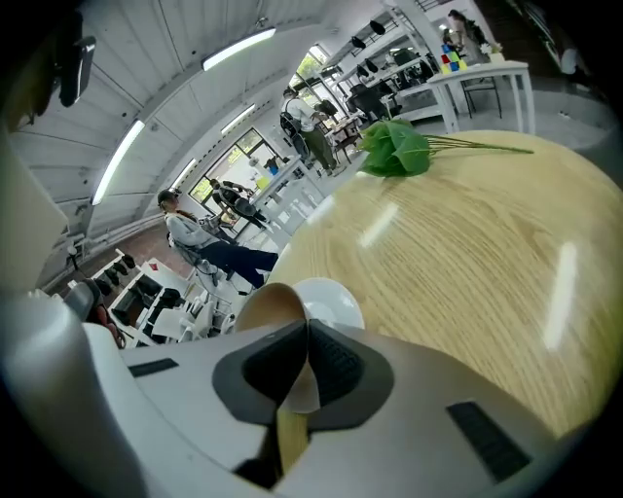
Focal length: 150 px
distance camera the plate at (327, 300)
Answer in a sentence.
The distance between the lens and the plate at (327, 300) is 17 centimetres.
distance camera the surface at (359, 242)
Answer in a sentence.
The distance between the lens and the surface at (359, 242) is 20 centimetres.
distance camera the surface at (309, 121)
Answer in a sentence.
The distance between the lens and the surface at (309, 121) is 190 centimetres.
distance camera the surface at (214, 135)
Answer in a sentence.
The distance between the lens and the surface at (214, 135) is 318 centimetres.
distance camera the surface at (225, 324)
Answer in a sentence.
The distance between the lens and the surface at (225, 324) is 159 centimetres.
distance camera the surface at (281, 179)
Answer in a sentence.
The distance between the lens and the surface at (281, 179) is 116 centimetres.
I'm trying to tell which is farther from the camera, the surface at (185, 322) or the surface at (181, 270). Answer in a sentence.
For the surface at (185, 322) versus the surface at (181, 270), the deeper object is the surface at (181, 270).
